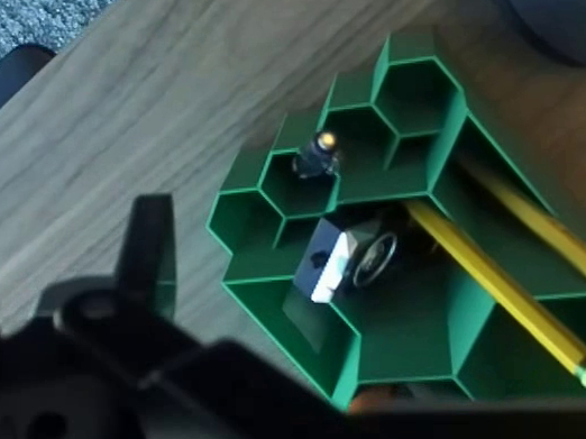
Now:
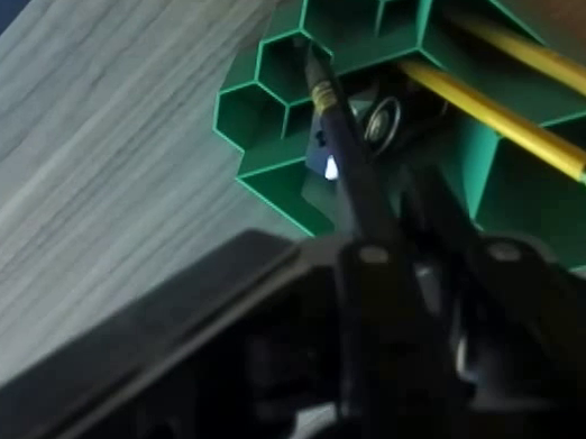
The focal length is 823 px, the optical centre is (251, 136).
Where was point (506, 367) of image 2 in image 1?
on the gripper
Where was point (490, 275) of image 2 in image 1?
on the gripper
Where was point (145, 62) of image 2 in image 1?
[121, 165]
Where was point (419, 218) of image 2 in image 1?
on the gripper
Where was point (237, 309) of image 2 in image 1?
on the gripper
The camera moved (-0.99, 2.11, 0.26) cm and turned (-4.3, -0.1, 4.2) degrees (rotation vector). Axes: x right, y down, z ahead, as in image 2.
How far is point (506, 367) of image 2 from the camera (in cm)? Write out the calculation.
Same point in image 1: it moves with the camera, so can't triangulate
Depth by eye ~ 11.2 cm
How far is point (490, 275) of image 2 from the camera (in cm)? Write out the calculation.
Same point in image 1: it moves with the camera, so can't triangulate
Depth by eye ~ 12.3 cm
